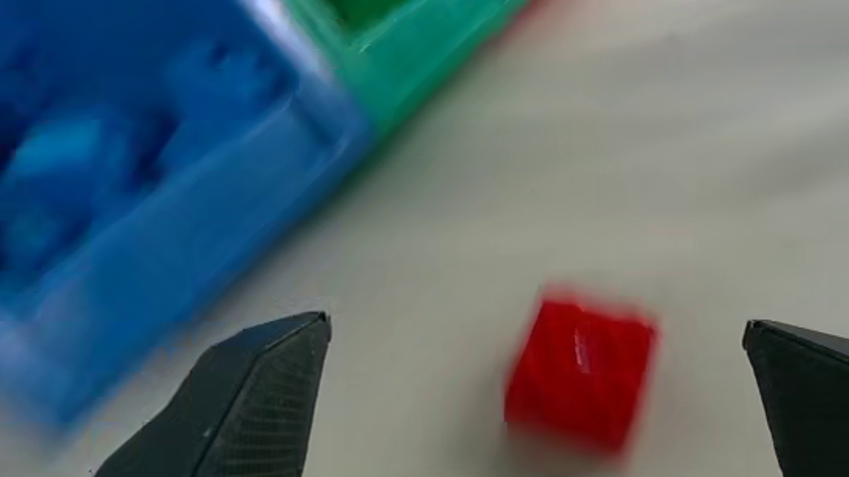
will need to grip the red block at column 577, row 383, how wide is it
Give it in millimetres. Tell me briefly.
Just about 30 mm.

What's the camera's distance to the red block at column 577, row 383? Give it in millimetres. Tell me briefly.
Estimated at 144 mm.

